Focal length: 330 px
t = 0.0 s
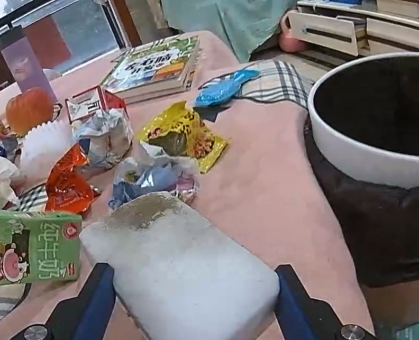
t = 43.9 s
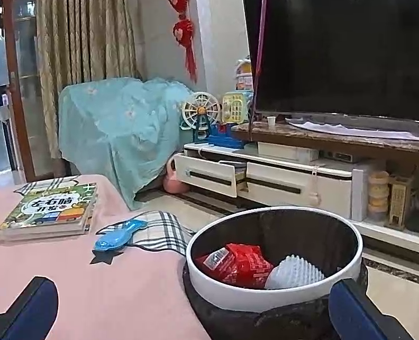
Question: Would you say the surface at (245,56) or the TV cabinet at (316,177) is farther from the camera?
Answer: The surface at (245,56)

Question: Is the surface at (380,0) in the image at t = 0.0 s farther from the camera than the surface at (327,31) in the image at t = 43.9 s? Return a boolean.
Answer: False

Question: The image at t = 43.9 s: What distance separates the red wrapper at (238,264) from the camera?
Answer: 35.1 centimeters

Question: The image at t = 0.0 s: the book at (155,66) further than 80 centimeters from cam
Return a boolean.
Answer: False

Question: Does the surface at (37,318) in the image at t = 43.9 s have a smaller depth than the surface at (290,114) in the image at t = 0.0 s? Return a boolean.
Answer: True

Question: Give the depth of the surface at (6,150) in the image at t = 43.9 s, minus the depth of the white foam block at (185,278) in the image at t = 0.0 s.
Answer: 330.4 centimeters

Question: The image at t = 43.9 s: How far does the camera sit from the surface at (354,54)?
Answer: 125.2 centimeters

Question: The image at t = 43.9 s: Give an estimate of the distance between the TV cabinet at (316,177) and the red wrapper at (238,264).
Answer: 106.9 centimeters

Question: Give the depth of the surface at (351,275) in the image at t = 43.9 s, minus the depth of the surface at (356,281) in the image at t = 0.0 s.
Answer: 11.5 centimeters

